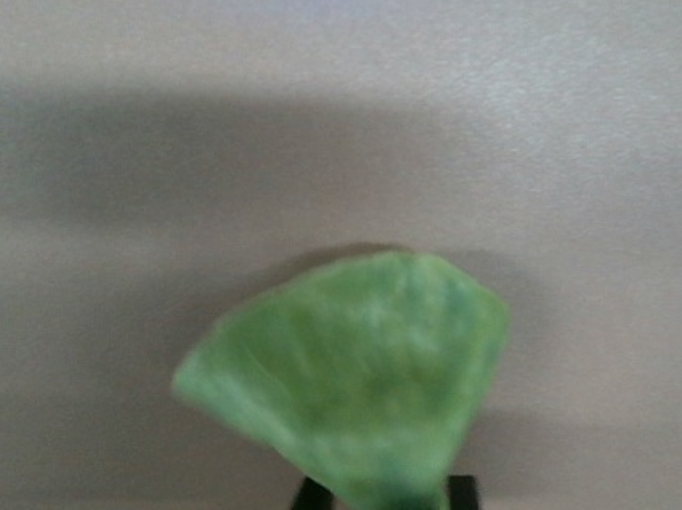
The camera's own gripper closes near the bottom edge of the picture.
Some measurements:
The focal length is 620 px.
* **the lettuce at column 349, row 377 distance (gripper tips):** 4.4 centimetres
